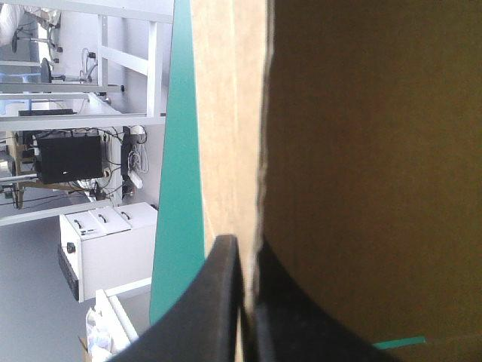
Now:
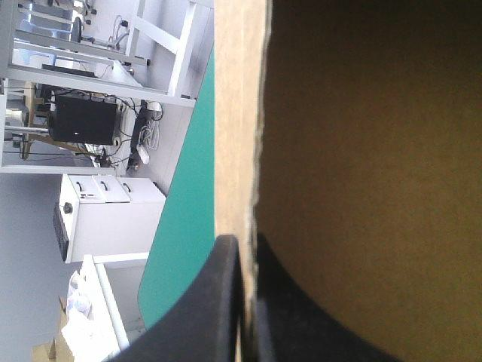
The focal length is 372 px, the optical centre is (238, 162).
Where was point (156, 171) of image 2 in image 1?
[151, 193]
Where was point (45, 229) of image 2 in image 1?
[54, 273]
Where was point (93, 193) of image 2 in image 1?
[92, 228]
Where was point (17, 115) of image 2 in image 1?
[4, 165]
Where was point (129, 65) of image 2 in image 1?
[105, 94]
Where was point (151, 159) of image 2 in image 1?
[145, 182]
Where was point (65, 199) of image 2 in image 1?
[67, 239]
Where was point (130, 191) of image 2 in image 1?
[129, 218]
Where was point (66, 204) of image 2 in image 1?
[68, 244]
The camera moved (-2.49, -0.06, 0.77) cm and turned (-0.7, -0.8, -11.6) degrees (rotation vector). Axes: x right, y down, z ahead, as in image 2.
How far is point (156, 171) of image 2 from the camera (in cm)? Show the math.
In image 1: (151, 193)
Lens distortion: small
Without the rotation = (151, 193) rotated by (0.7, 0.8, 11.6) degrees = (153, 171)
Shift in x = 153 − 156 = -3 px, too small to triangulate
Depth by eye ≈ 305.8 cm
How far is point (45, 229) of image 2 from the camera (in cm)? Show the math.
In image 1: (54, 273)
Lens distortion: small
Without the rotation = (54, 273) rotated by (0.7, 0.8, 11.6) degrees = (43, 229)
Shift in x = 43 − 45 = -2 px, too small to triangulate
Depth by eye ≈ 339.4 cm
